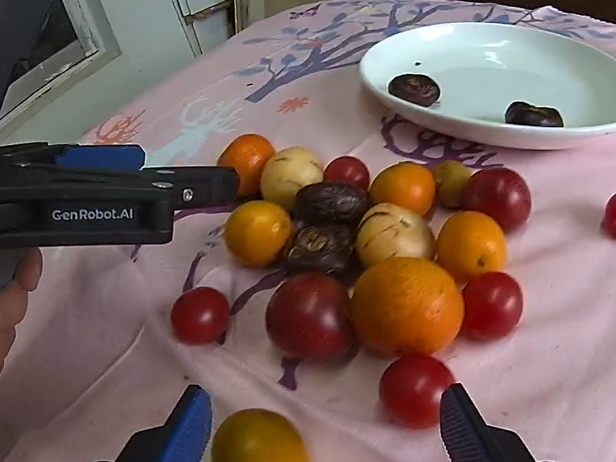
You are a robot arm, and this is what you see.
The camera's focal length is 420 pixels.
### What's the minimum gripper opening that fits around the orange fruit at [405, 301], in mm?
46 mm

